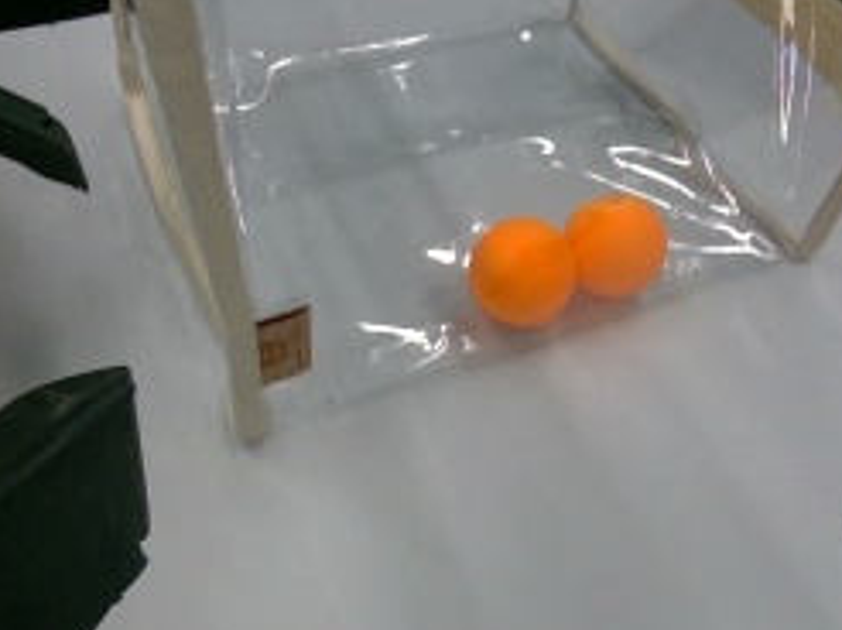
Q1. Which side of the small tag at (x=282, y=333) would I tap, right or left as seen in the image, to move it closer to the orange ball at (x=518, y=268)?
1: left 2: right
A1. 1

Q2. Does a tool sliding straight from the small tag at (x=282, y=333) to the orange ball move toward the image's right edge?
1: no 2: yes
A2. 2

